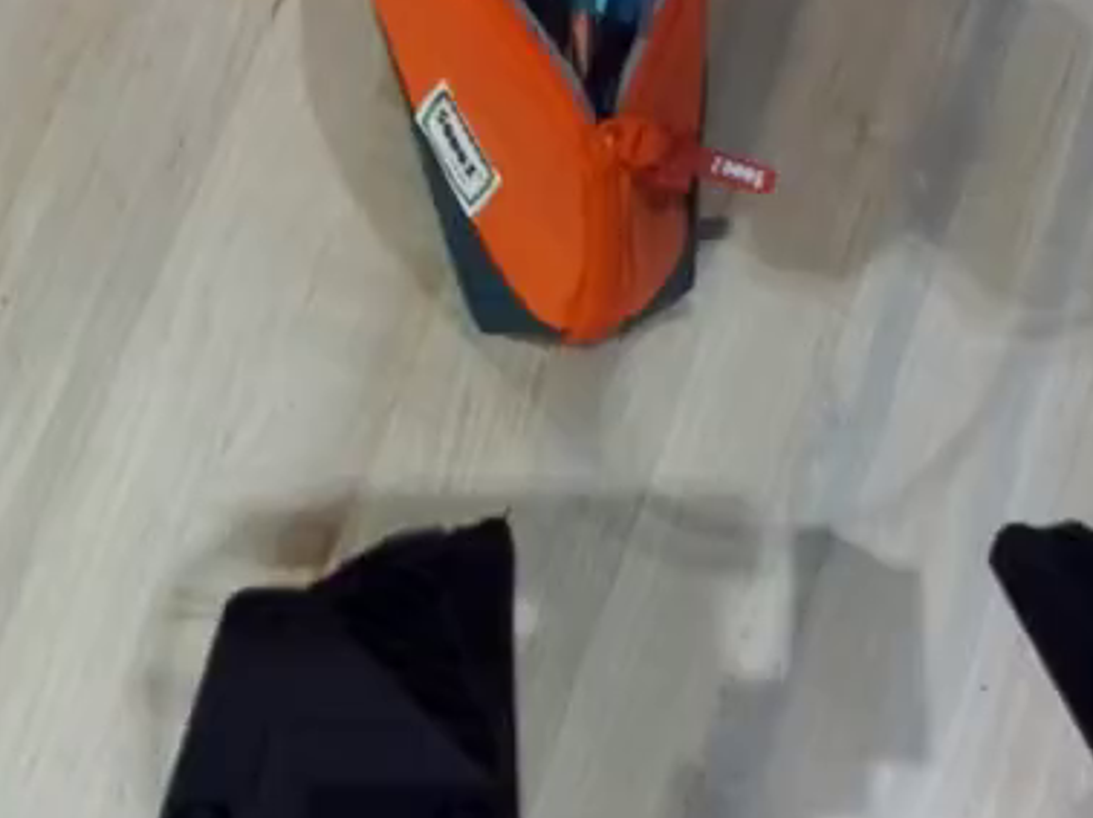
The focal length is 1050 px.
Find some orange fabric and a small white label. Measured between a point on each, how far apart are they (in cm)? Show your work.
Orange fabric: at (579, 226), depth ~ 29.7 cm
Small white label: at (464, 166), depth ~ 32.6 cm
Gap in the image plane ~ 4.3 cm
Depth gap = 32.6 - 29.7 = 2.9 cm
Distance = sqrt(gap in the image plane**2 + depth gap**2) = sqrt(4.3**2 + 2.9**2) = 5.2 cm
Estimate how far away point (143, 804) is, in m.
0.341
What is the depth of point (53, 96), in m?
0.370
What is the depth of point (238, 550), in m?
0.352
